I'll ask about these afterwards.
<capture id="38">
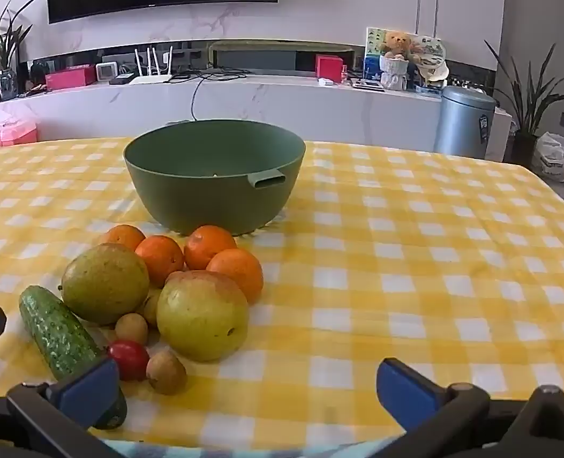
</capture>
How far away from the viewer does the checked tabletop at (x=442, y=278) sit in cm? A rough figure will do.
36 centimeters
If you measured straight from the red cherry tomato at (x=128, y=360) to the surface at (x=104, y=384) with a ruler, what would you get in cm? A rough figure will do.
14 centimeters
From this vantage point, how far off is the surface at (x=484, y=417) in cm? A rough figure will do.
8 centimeters
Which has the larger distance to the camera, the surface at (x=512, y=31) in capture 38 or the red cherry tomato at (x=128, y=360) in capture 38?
The surface at (x=512, y=31) in capture 38
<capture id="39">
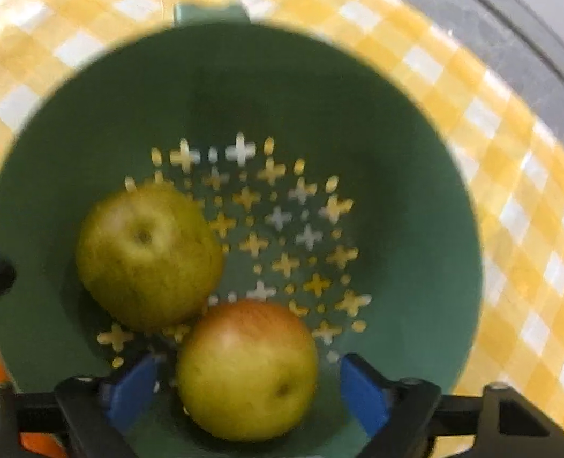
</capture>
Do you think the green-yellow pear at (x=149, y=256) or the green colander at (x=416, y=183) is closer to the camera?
The green-yellow pear
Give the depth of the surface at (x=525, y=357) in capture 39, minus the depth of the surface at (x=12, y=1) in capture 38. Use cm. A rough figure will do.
-140 centimeters
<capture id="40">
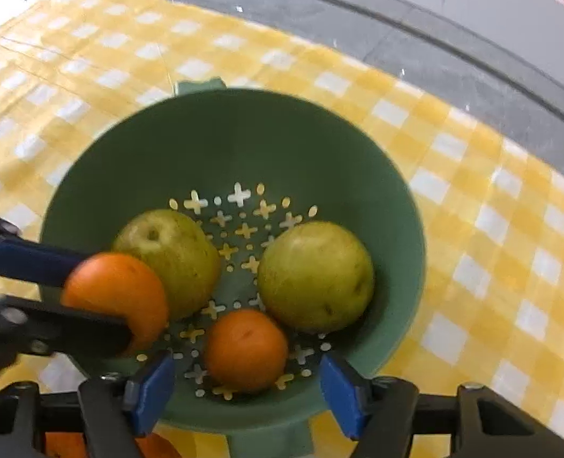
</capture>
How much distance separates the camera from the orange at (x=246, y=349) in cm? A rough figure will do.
20 centimeters
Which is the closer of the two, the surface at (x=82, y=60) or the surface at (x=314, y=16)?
The surface at (x=82, y=60)
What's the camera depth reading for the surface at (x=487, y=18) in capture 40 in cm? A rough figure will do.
117 centimeters
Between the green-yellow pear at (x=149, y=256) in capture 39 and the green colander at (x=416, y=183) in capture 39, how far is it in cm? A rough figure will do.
12 centimeters
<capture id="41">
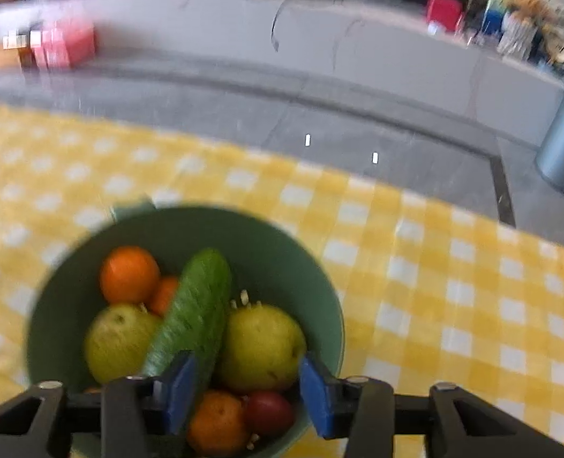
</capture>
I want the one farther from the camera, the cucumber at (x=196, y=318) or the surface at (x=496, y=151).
The surface at (x=496, y=151)
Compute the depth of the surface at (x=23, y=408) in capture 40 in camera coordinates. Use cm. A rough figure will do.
7 centimeters
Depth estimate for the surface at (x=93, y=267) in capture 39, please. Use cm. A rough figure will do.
14 centimeters
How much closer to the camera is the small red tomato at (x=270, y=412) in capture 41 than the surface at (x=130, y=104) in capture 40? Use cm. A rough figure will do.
12 centimeters
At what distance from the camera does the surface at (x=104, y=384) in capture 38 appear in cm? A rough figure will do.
11 centimeters
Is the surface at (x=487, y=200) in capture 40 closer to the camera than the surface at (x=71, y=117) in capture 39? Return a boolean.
False
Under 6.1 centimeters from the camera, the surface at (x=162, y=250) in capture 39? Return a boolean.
False
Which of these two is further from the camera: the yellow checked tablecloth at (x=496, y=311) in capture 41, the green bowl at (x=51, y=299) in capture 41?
The yellow checked tablecloth
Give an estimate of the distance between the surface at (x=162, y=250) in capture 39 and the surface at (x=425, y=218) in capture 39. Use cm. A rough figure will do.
12 centimeters
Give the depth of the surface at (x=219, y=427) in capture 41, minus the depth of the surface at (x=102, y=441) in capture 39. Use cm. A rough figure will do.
16 centimeters
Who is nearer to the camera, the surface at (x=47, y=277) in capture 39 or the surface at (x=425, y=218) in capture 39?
The surface at (x=47, y=277) in capture 39
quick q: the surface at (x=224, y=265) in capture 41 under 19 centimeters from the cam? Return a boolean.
False
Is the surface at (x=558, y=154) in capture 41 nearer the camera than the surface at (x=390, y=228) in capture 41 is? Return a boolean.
False
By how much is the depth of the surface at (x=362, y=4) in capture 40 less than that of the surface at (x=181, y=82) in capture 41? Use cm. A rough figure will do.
19 centimeters
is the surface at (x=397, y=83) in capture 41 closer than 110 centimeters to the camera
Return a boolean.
False
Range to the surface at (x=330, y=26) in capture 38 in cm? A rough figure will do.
181 centimeters
